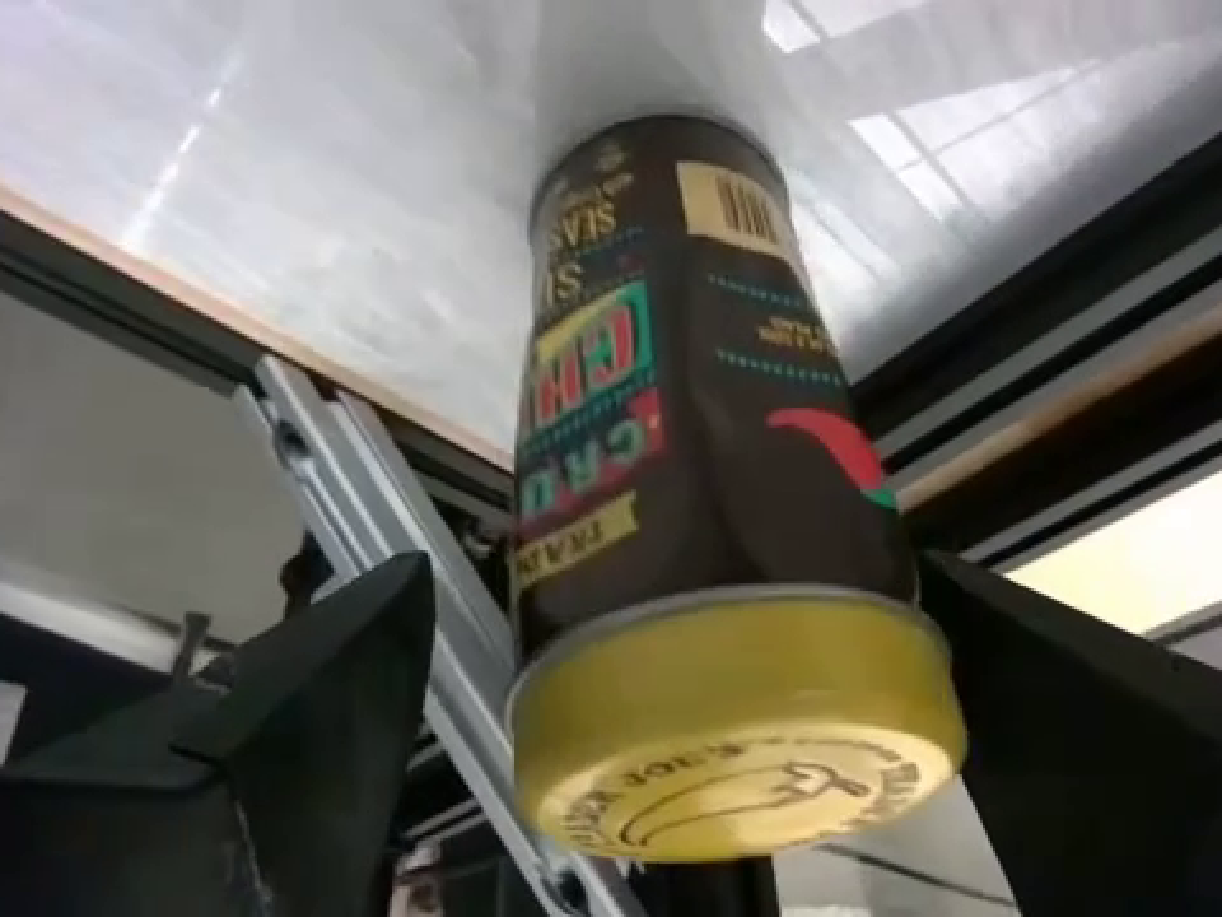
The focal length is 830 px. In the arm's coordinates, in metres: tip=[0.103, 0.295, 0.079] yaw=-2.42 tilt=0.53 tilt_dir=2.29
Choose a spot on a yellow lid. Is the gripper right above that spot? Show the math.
Yellow lid: at (739, 701)
Going straight down, the gripper lands at: (691, 599)
Offset right in the picture ≈ 0.001 m
Offset up in the picture ≈ 0.025 m, after correcting for the viewing angle (in raw pixels, the point is below the landing spot)
Picture right, in the arm's axes = (cos(yaw), sin(yaw)) = (cos(-2.42), sin(-2.42)) = (-0.751, -0.661)
Picture up, in the arm's axes = (-sin(yaw), cos(yaw)) = (0.661, -0.751)
Move = offset right * picture right + offset up * picture up = 0.001 * (-0.751, -0.661) + 0.025 * (0.661, -0.751) = (0.016, -0.019) m
New position = tip + move = (0.103, 0.295) + (0.016, -0.019) = (0.119, 0.276) m
Length of the move = sqrt(0.016^2 + (-0.019)^2) = 0.025 m
Lined up (within 0.02 m)? 0.025 >= 0.02, so no
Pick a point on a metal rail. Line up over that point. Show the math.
Metal rail: at (350, 485)
Going straight down, the gripper lands at: (691, 599)
Offset right in the picture ≈ -0.071 m
Offset up in the picture ≈ -0.055 m, after correcting for the viewing angle (in raw pixels, the point is above the landing spot)
Picture right, in the arm's axes = (cos(yaw), sin(yaw)) = (cos(-2.42), sin(-2.42)) = (-0.751, -0.661)
Picture up, in the arm's axes = (-sin(yaw), cos(yaw)) = (0.661, -0.751)
Move = offset right * picture right + offset up * picture up = -0.071 * (-0.751, -0.661) + (-0.055) * (0.661, -0.751) = (0.017, 0.088) m
New position = tip + move = (0.103, 0.295) + (0.017, 0.088) = (0.120, 0.383) m
Length of the move = sqrt(0.017^2 + 0.088^2) = 0.090 m
Already lined up (within 0.02 m)? 0.090 >= 0.02, so no
